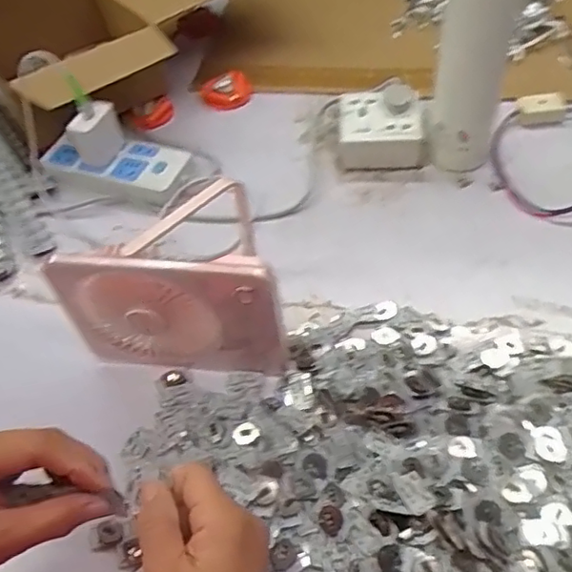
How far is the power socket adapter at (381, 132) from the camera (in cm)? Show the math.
Endpoints: (337, 127), (424, 128)
Actual size ≈ 9.8 cm
Size in pixels = sqrt((424 - 337)^2 + (128 - 127)^2) = 87 px
Focal length ≈ 600 px
Depth = focal length * actual size / size in pixels = 600 * 9.8 / 87 = 67.6 cm
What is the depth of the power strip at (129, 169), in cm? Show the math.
Endpoints: (46, 152), (180, 179)
Actual size ≈ 15.6 cm
Size in pixels = sqrt((180 - 46)^2 + (179 - 152)^2) = 137 px
Depth = focal length * actual size / size in pixels = 600 * 15.6 / 137 = 68.3 cm
